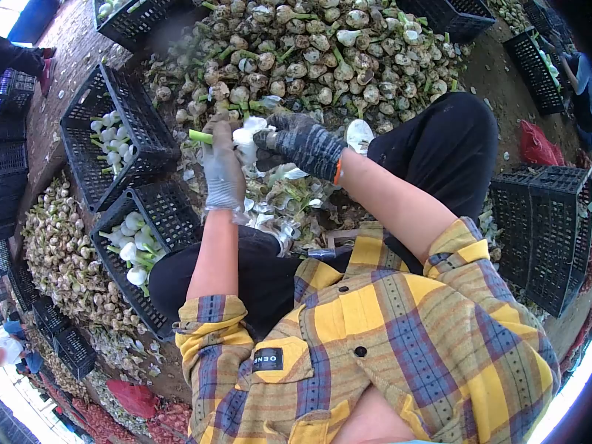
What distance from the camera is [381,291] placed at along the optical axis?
9.17 inches

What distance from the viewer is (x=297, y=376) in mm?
194

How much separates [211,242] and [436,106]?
16.11 inches

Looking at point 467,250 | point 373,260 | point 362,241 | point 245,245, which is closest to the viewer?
point 467,250

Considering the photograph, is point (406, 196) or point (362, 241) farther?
point (362, 241)

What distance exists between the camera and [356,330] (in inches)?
8.37

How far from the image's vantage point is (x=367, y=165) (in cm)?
26.4

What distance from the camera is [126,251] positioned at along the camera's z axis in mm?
528

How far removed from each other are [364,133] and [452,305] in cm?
56.0

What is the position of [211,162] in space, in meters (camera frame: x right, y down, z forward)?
(-0.109, -0.078, 0.277)

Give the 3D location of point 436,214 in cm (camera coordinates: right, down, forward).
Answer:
(17.7, -0.9, 24.7)

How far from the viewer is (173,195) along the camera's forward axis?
0.65 meters

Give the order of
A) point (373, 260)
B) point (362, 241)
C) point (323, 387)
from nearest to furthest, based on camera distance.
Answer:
point (323, 387) → point (373, 260) → point (362, 241)

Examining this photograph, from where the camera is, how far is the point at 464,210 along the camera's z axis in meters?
0.31

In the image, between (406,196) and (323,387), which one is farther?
(406,196)

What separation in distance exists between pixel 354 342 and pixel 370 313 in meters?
0.04

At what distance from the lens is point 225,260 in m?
0.30

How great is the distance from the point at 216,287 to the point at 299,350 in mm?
135

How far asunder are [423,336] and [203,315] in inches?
10.13

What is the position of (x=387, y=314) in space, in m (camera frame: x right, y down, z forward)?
(0.096, 0.095, 0.209)

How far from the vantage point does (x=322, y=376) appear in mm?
191

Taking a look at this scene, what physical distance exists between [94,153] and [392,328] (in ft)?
3.28

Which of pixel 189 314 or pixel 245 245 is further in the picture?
pixel 245 245
